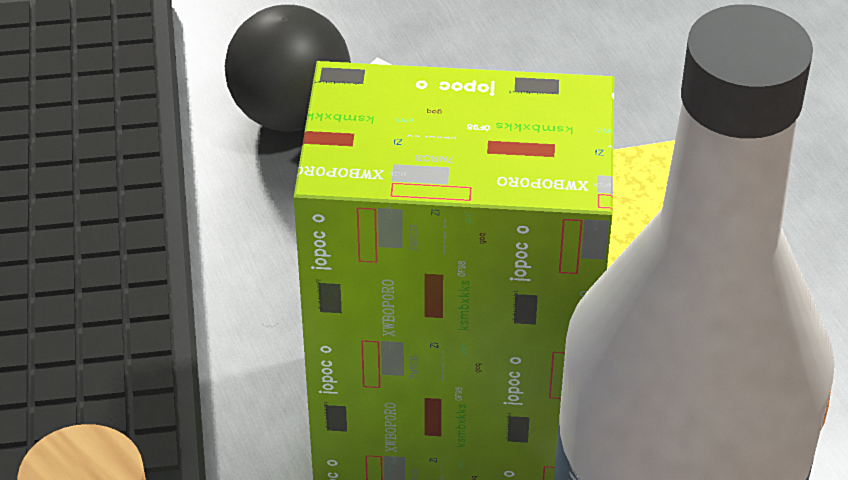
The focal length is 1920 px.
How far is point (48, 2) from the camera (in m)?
0.91
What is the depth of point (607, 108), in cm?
65.5
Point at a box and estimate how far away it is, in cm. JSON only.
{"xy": [446, 264], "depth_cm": 64.5}
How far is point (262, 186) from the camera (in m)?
0.85
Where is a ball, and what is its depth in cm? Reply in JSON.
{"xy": [280, 63], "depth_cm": 83.6}
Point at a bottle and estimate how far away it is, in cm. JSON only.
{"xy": [708, 289], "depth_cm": 50.2}
